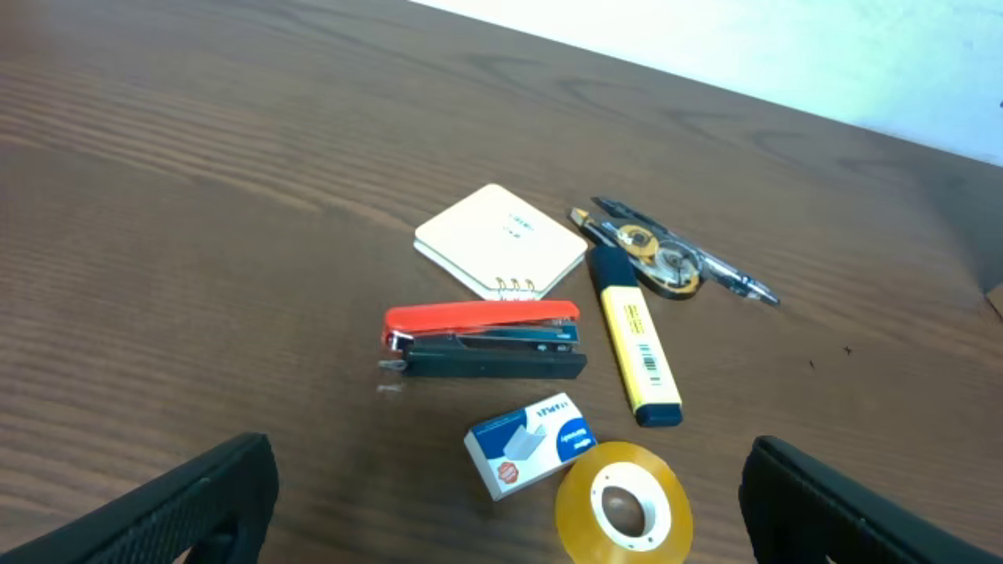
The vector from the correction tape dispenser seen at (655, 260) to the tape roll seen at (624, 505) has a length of 16.3 centimetres.
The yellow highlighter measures 2.6 centimetres across.
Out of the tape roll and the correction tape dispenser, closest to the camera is the tape roll.
